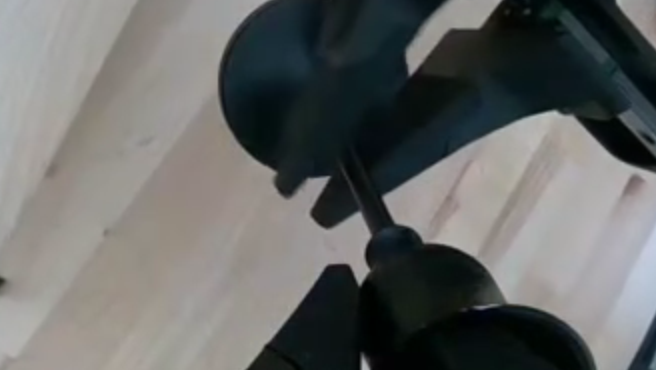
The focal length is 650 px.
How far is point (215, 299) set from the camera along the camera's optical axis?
16.90 inches

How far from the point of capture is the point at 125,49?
16.14 inches

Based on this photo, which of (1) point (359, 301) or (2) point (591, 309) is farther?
(2) point (591, 309)

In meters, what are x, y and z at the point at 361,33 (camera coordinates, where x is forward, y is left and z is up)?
(0.152, -0.008, 0.036)

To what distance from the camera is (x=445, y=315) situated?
8.3 cm

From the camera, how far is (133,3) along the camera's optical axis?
0.271 meters

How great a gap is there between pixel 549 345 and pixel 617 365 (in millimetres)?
540

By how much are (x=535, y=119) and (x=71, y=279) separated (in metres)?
0.371

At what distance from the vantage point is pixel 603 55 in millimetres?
168

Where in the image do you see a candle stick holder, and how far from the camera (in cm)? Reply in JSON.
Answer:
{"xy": [431, 289], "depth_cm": 9.1}

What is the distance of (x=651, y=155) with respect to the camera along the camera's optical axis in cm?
20.4

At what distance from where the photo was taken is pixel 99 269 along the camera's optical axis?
40.1 cm

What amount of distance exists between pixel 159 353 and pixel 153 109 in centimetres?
15.7

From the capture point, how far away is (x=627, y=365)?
0.564 metres

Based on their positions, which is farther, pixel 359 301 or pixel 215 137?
pixel 215 137

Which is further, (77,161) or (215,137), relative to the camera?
(215,137)

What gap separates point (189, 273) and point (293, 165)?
0.921ft

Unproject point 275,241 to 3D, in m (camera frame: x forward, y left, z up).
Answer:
(0.446, 0.037, -0.038)
